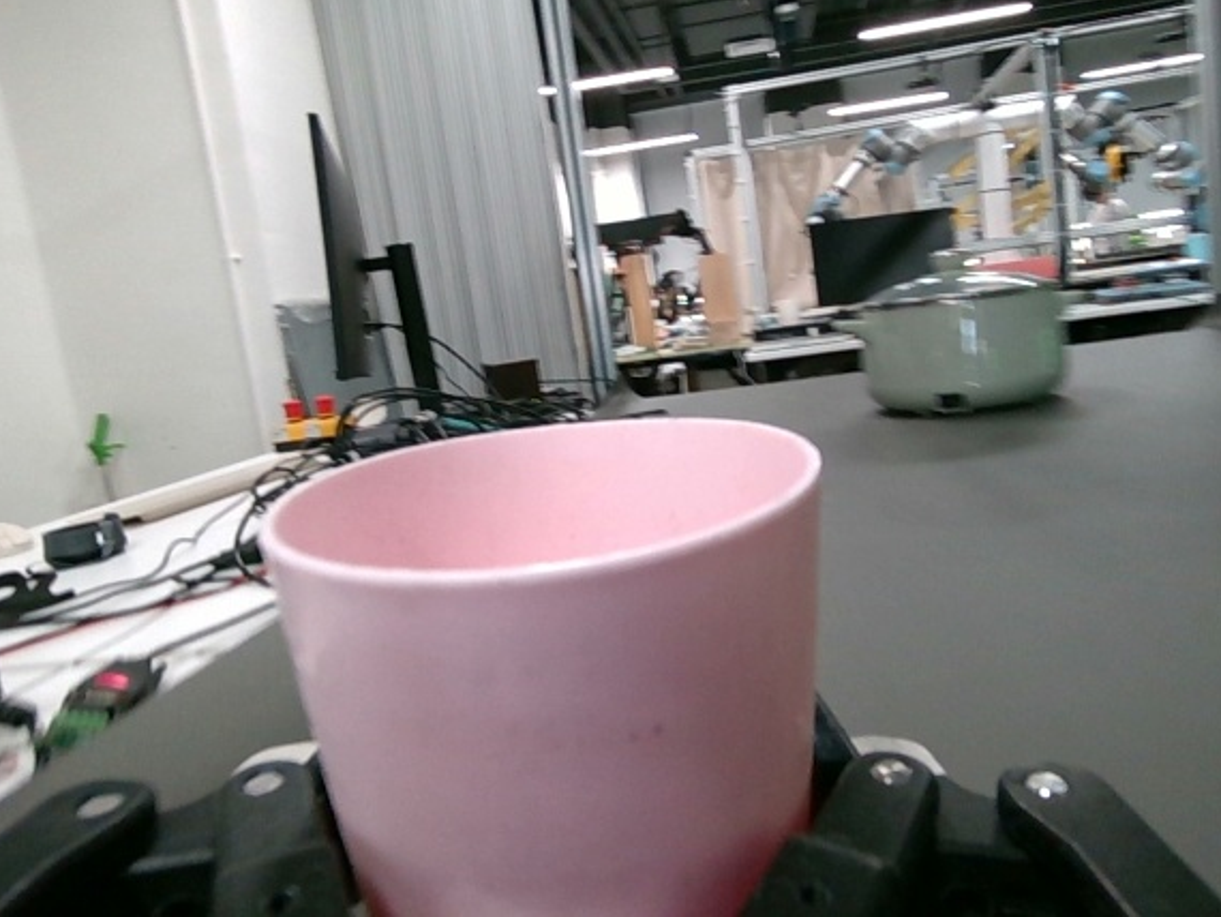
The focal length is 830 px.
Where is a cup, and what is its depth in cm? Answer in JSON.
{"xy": [545, 639], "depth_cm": 8.0}
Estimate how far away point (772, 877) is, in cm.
8.6
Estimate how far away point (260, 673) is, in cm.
47.8
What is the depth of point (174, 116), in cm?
236.8
